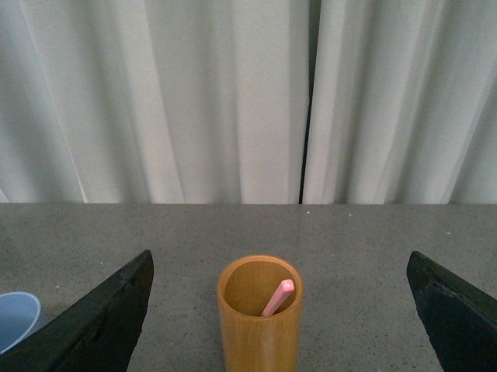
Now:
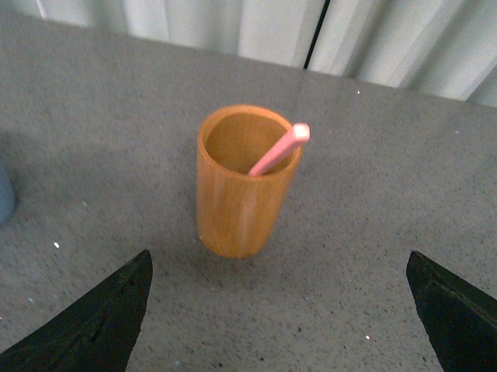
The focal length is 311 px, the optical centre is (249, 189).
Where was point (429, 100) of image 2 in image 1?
[415, 209]
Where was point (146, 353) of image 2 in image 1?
out of view
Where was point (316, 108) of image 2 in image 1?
[316, 236]
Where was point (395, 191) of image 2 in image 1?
[407, 302]
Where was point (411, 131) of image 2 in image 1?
[406, 240]
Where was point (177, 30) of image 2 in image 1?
[190, 193]
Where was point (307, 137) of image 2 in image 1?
[293, 286]
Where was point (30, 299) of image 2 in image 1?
out of view
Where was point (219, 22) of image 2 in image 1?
[222, 181]
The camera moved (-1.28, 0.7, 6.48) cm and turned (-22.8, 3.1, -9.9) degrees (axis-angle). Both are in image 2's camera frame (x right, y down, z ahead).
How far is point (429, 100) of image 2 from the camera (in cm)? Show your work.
Match in image 1: (415, 209)
Lens distortion: small
With the camera's turn undone = (415, 209) rotated by (22.8, -3.1, 9.9) degrees = (404, 111)
Shift in x = 404 − 429 = -25 px
Pixels from centre = 404 − 249 = 155 px
Depth = (focal length × move right − pixels from centre × move ahead) / shift = (311 × (-1.28) − 155 × 6.48) / (-25) = (-398.08 − 1004.4) / (-25) = -1402.48 / (-25) = 56.1 cm
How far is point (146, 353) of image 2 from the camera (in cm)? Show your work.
Match in image 1: out of view, so can't triangulate
Estimated depth ≈ 24.8 cm
